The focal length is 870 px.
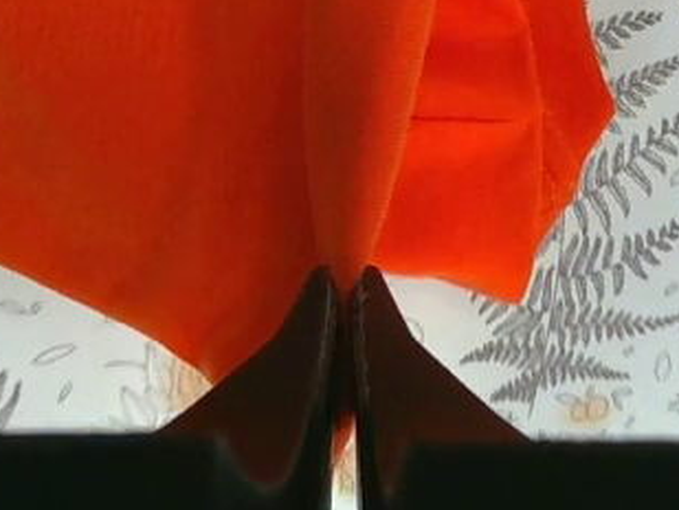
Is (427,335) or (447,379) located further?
(427,335)

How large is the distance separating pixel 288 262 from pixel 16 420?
14.2cm

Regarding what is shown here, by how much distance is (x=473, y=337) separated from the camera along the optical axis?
285 millimetres

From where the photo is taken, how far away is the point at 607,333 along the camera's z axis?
291 millimetres

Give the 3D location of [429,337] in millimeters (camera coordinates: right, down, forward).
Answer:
(29, 26, 283)

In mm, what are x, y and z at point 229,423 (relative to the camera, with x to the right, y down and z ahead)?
(-10, 16, 84)

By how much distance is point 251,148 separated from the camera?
7.07 inches

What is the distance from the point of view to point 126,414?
28.0 cm

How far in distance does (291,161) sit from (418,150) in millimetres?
68

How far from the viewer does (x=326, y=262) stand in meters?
0.150

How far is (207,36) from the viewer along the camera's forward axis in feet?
0.586

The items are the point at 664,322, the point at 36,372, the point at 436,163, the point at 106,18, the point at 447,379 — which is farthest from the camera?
the point at 664,322

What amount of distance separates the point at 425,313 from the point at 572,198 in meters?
0.059

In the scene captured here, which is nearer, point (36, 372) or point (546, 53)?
point (546, 53)

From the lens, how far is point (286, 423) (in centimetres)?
8.4

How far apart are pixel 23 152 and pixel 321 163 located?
0.263 ft

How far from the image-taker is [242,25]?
0.175 m

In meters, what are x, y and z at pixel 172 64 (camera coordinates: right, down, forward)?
(-0.036, -0.041, 0.182)

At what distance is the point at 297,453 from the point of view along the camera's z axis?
7.6 centimetres

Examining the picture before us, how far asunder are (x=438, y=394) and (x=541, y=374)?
8.37 inches

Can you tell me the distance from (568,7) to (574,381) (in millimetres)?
129

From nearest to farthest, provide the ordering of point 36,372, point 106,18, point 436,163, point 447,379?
point 447,379 < point 106,18 < point 436,163 < point 36,372

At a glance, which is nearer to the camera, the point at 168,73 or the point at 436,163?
the point at 168,73
